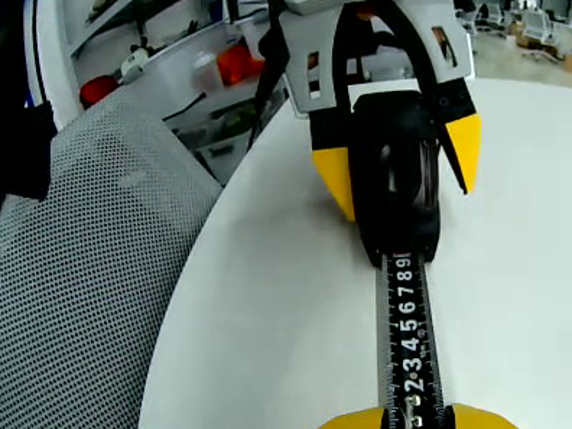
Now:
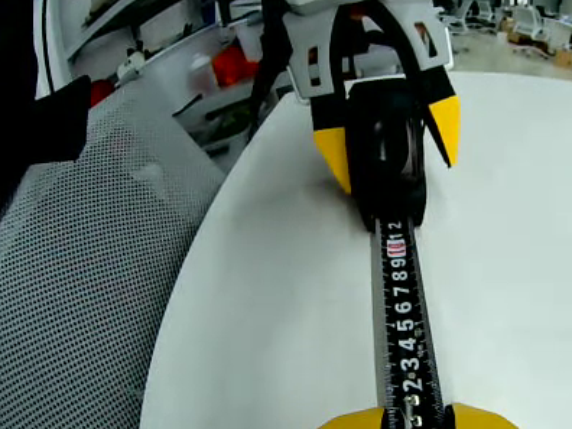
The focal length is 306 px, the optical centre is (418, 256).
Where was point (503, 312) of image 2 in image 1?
[520, 360]
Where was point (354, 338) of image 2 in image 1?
[358, 386]
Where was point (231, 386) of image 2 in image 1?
[227, 428]
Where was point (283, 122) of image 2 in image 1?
[284, 130]
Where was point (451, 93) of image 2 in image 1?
[471, 110]
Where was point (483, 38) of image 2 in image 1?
[492, 41]
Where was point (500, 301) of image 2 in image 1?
[517, 346]
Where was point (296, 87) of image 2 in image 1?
[294, 99]
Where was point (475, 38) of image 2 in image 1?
[484, 41]
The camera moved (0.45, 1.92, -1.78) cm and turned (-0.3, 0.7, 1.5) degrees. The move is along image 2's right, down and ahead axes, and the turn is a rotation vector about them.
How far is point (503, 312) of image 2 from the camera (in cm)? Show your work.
Match in image 1: (520, 360)
Lens distortion: too large to triangulate
Depth ≈ 16.0 cm
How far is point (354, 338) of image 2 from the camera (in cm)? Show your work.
Match in image 1: (358, 386)
Lens distortion: too large to triangulate
Depth ≈ 15.3 cm
